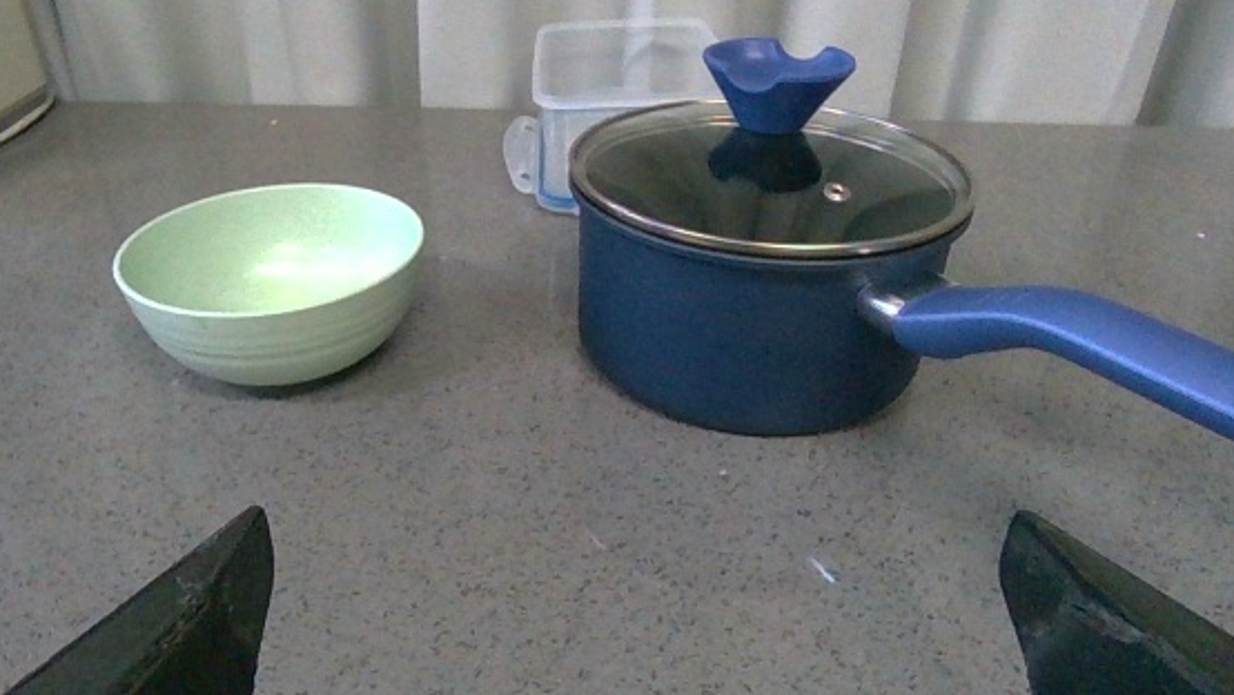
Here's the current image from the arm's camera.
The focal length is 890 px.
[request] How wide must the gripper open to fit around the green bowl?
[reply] 4.8 inches
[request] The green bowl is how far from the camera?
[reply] 17.5 inches
